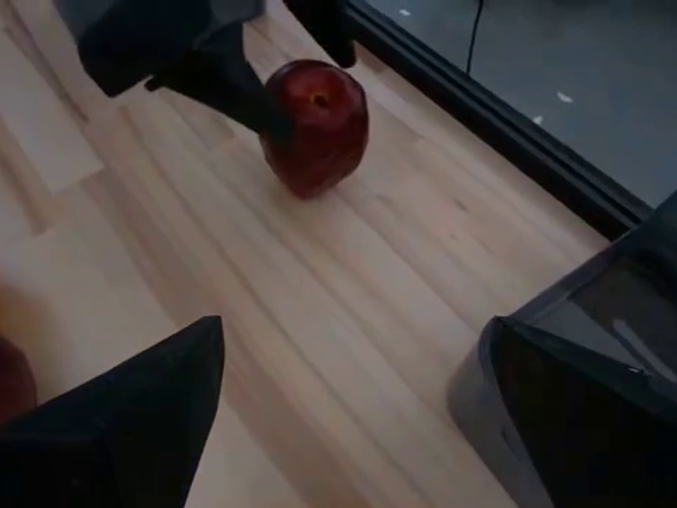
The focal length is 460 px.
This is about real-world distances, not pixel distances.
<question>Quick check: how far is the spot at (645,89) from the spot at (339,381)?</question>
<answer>196.8 centimeters.</answer>
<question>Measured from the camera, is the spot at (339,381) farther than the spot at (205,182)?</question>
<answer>No.</answer>
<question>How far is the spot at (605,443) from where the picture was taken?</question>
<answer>7.2 centimeters.</answer>
